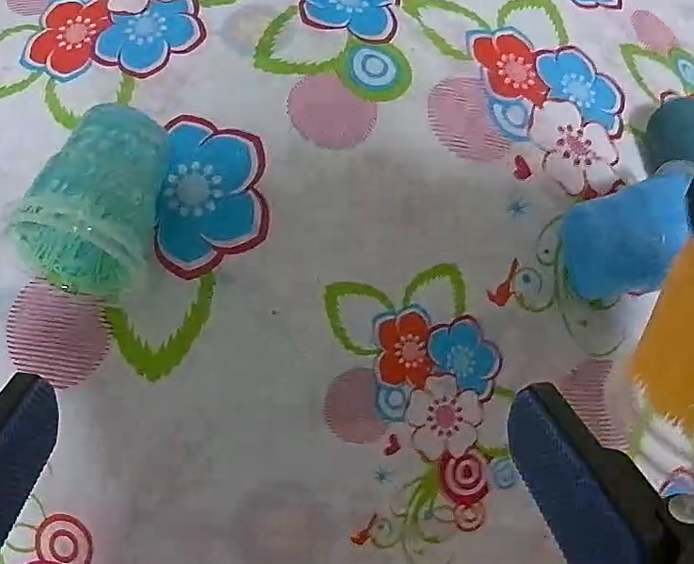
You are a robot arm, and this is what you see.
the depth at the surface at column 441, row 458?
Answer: roughly 0.279 metres
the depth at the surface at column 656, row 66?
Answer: roughly 0.396 metres
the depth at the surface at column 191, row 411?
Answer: roughly 0.268 metres
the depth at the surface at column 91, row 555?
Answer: roughly 0.236 metres
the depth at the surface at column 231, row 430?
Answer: roughly 0.268 metres
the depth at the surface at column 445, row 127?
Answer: roughly 0.341 metres
